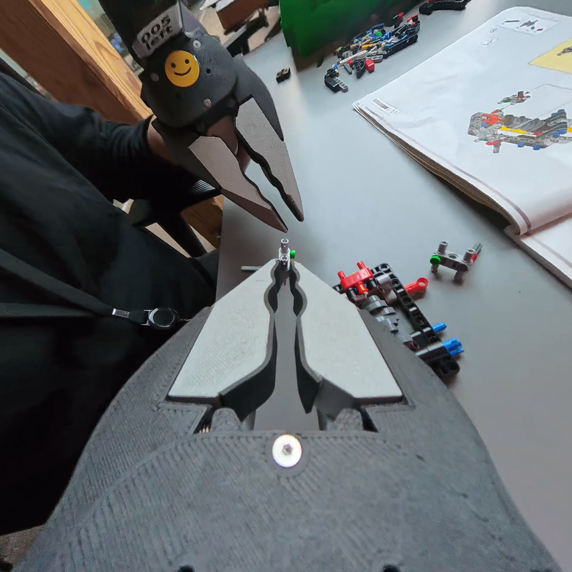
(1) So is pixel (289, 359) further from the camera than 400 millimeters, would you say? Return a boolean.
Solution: false
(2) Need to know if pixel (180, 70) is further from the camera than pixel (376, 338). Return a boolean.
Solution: true
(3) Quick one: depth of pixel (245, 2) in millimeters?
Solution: Roughly 528 millimeters.
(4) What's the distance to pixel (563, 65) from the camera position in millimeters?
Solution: I'd estimate 210 millimeters.
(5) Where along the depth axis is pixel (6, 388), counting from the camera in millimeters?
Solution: Somewhere near 189 millimeters.
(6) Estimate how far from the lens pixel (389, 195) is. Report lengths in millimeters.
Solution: 229 millimeters or so.
